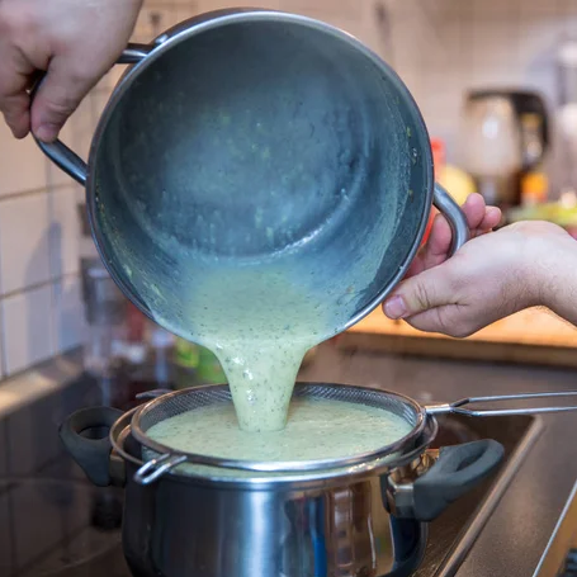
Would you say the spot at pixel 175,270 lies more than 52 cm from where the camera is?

yes

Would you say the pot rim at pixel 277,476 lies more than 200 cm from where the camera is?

no

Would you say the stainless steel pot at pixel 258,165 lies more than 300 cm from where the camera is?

no

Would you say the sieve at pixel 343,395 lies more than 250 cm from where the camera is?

no

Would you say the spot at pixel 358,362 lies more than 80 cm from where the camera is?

yes

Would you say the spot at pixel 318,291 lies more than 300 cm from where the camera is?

no

